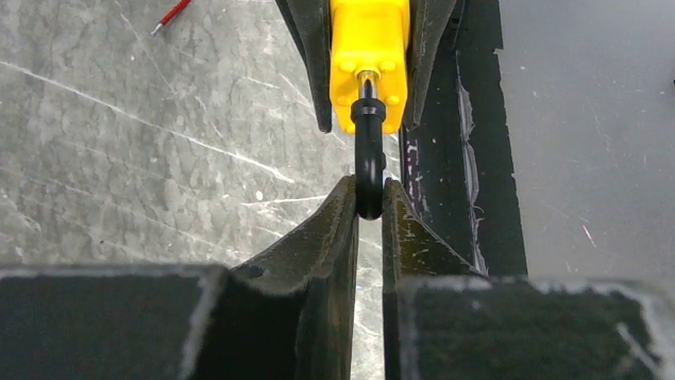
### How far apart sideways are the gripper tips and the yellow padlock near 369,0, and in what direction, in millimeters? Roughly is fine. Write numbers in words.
Two millimetres left

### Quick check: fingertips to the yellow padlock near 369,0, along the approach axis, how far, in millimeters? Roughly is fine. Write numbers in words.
Forty-nine millimetres

